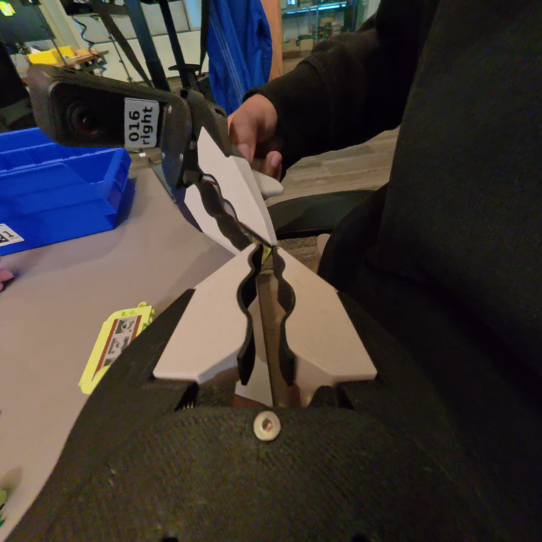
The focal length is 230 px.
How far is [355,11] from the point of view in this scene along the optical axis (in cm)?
382.7

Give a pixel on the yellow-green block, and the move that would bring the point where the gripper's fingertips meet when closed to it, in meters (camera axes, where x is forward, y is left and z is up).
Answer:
[117,340], offset (0.022, 0.118, -0.068)

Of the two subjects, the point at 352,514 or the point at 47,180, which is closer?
the point at 352,514

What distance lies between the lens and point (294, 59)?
4090 mm

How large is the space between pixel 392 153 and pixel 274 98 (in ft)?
6.891

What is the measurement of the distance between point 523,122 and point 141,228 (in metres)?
0.383

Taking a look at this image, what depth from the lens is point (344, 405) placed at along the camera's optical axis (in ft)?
0.200

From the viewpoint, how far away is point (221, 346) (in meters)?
0.072

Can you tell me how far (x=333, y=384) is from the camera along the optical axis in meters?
0.063

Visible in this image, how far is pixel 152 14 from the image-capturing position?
4198 millimetres

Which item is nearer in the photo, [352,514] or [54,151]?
[352,514]

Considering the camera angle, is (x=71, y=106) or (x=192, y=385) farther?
(x=71, y=106)

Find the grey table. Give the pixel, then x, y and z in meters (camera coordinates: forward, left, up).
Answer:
[88,281], at (0.276, 0.222, -0.013)

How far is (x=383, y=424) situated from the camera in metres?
0.051

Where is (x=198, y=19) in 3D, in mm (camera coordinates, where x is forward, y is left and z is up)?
(4978, 1597, 5496)

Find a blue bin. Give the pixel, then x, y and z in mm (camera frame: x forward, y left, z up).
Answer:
(58,187), at (277, 259, 101)

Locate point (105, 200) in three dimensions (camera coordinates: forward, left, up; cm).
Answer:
(30.3, 22.1, 9.4)

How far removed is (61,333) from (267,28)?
2.258m

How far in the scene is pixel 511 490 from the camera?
0.100 m

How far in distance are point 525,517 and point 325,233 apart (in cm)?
28.2
